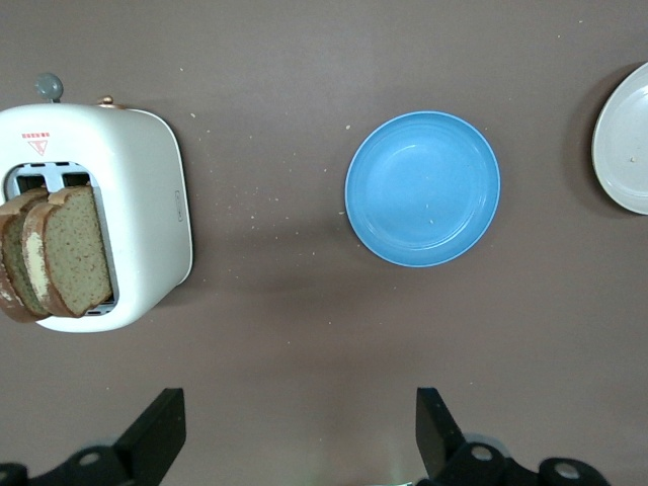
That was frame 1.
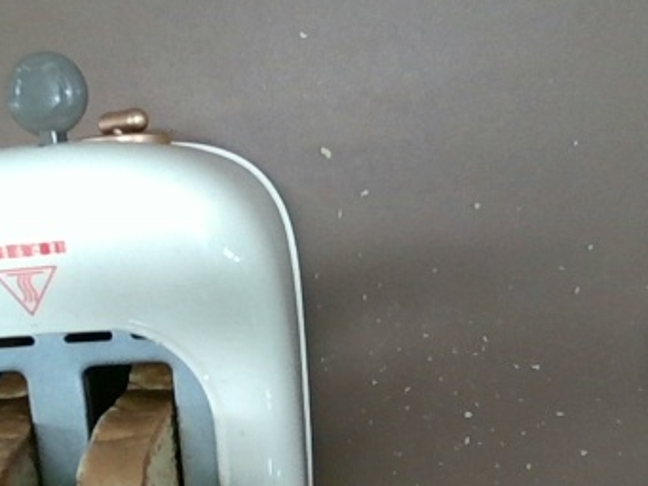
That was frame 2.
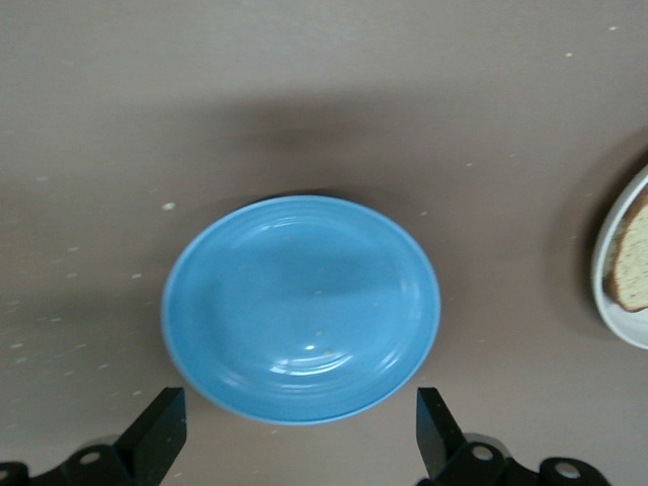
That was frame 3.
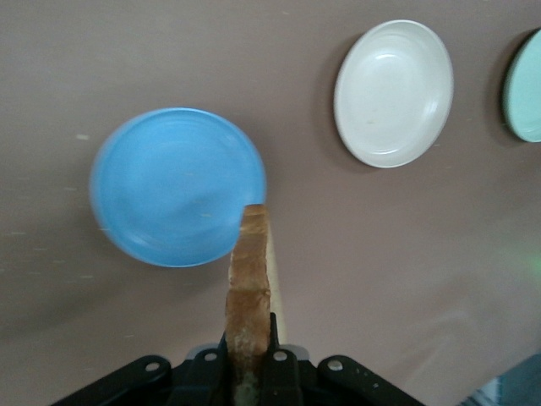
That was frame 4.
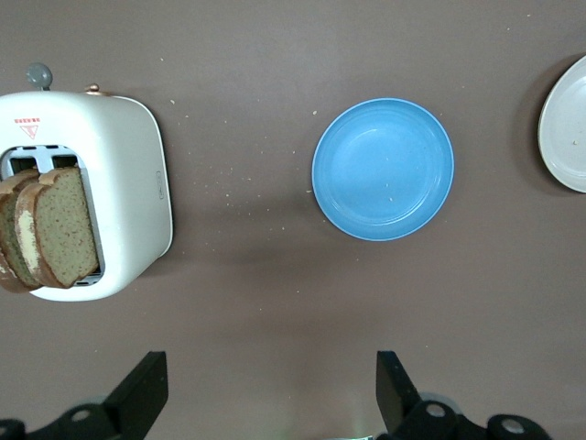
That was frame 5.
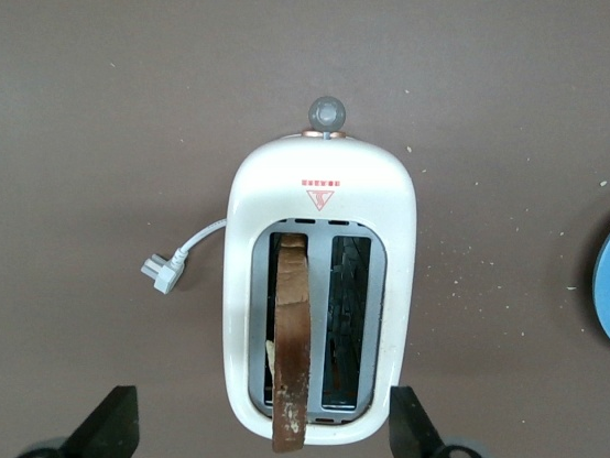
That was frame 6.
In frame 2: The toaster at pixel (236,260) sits 198mm from the camera.
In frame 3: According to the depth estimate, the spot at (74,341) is 306mm from the camera.
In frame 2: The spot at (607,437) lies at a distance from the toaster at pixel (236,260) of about 259mm.
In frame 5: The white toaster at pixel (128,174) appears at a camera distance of 389mm.
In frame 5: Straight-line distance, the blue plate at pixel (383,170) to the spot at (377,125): 64mm.
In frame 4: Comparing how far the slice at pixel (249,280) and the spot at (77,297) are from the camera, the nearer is the slice at pixel (249,280).
